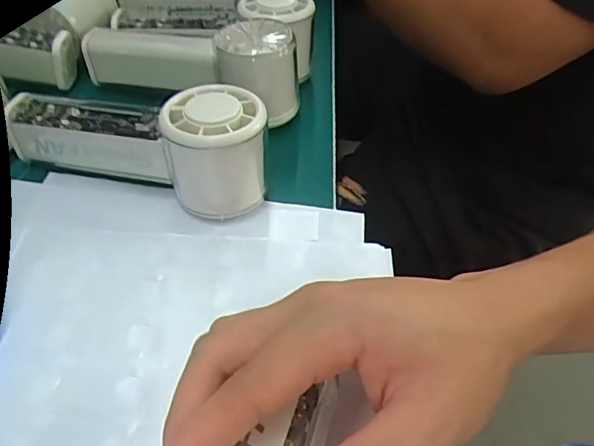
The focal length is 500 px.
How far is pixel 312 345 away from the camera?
0.16 meters

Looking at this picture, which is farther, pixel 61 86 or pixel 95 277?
pixel 61 86

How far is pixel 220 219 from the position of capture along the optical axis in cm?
29.2

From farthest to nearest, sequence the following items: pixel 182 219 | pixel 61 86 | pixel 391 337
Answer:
pixel 61 86 > pixel 182 219 > pixel 391 337

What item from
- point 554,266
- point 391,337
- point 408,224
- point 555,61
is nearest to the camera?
point 391,337

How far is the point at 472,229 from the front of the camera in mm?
594

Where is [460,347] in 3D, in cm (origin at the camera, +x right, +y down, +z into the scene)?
(5.6, 4.3, 17.4)

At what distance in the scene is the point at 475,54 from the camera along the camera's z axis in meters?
0.43

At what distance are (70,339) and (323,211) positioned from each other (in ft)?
0.51

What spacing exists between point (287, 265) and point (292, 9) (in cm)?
20.1

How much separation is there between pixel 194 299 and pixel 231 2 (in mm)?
285

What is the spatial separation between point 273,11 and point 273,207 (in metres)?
0.15

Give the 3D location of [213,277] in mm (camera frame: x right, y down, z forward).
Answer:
(-44, 29, 264)

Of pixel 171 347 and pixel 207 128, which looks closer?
pixel 171 347

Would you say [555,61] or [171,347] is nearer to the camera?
[171,347]

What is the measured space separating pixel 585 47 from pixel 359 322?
0.38 metres

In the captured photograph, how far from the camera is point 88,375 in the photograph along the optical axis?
0.22 m

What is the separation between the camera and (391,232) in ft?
2.01

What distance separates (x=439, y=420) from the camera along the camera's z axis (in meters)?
0.16

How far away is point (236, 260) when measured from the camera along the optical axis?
273 mm

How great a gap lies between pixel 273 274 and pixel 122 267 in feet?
0.26

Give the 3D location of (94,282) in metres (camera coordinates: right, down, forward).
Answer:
(-0.101, 0.030, 0.251)

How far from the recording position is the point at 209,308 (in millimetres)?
251
